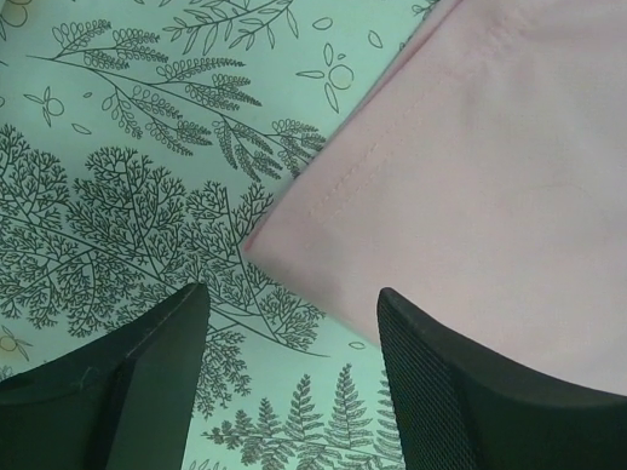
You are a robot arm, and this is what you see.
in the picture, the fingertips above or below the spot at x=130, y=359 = above
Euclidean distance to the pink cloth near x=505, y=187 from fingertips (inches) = 3.6
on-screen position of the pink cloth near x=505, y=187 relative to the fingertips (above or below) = above
